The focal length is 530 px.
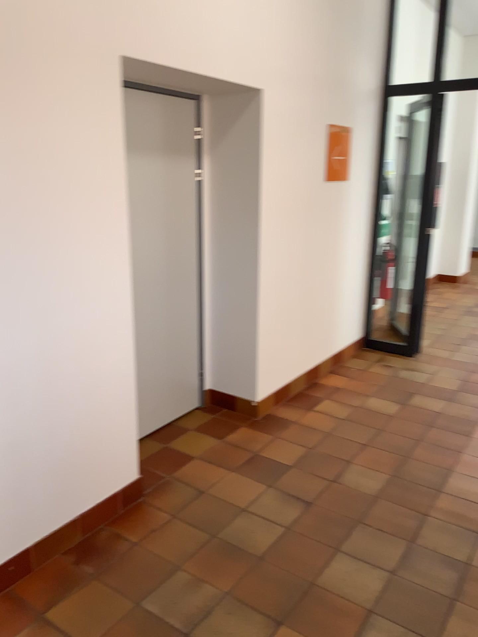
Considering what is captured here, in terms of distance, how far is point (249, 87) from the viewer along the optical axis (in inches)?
117

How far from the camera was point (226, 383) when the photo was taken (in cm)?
373

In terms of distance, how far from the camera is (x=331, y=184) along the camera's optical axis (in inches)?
159

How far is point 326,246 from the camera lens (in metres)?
4.15

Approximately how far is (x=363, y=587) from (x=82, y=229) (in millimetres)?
1864

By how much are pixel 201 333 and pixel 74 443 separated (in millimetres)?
1542

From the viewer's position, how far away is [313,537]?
243 centimetres

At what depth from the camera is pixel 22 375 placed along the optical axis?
206cm

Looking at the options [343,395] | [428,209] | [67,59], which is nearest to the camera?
[67,59]

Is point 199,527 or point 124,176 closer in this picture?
point 199,527

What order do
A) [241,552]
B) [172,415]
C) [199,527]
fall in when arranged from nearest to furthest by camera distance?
[241,552]
[199,527]
[172,415]

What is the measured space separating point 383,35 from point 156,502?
13.4ft

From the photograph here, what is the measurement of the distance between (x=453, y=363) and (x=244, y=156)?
2734 millimetres

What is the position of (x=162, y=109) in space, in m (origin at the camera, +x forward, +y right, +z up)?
(3.04, -0.44, 1.16)

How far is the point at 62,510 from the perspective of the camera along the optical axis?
2.33 m

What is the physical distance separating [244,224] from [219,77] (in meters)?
0.93

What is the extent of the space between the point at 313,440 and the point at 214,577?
1.31 meters

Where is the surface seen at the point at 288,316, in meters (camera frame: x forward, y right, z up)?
(3.82, 0.37, -0.03)

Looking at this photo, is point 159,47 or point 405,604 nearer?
point 405,604

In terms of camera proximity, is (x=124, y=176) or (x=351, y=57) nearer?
(x=124, y=176)

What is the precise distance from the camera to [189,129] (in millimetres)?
3281

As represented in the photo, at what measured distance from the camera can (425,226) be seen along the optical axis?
4699 millimetres

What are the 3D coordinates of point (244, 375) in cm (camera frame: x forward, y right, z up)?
(365, 4, -44)
